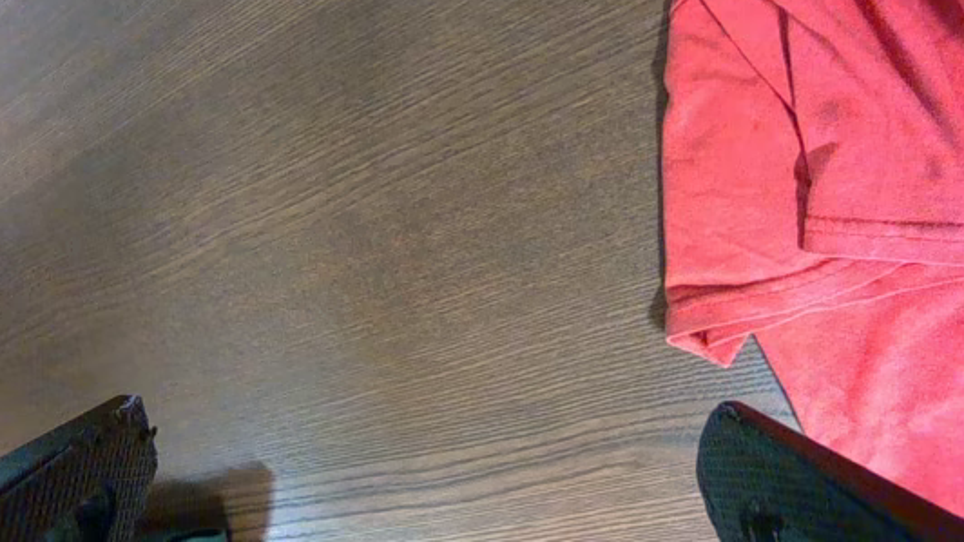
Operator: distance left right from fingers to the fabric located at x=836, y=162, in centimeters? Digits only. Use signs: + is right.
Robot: 16.0
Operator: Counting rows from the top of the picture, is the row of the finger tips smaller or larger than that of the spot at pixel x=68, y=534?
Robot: smaller
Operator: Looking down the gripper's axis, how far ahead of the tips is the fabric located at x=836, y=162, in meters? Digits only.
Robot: 0.146
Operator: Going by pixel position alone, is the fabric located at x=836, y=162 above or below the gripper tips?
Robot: above
